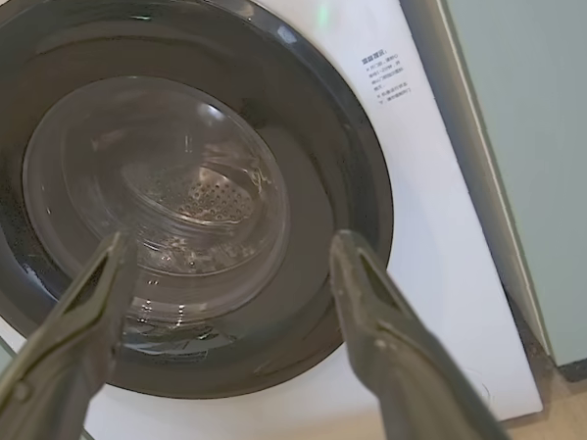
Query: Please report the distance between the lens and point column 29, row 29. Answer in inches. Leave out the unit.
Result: 15.7
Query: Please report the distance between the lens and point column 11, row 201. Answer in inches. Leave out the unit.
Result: 19.8
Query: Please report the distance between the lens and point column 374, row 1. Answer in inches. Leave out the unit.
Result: 16.4
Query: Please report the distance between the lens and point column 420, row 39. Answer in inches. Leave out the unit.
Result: 17.8
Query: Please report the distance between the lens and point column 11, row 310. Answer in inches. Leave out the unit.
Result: 21.7
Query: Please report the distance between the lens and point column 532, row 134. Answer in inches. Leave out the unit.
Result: 19.5
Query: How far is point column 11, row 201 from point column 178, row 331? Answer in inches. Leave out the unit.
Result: 9.8
